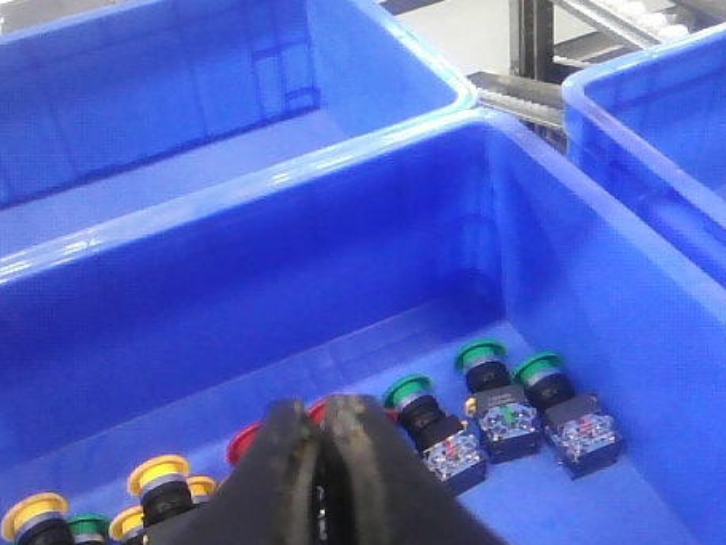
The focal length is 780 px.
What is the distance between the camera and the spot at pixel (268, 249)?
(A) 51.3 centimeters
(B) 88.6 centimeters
A
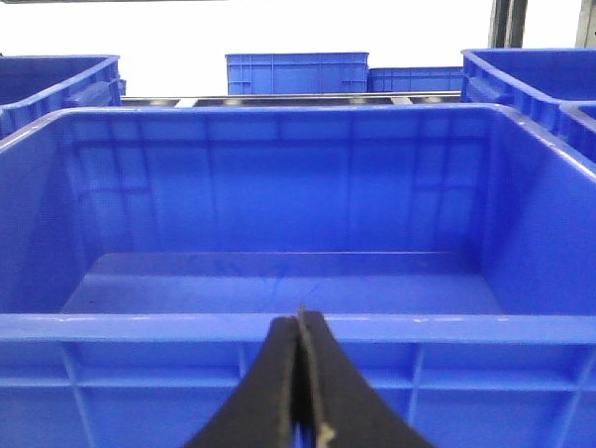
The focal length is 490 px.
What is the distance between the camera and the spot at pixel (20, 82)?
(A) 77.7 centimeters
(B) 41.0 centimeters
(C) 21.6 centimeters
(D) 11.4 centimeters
A
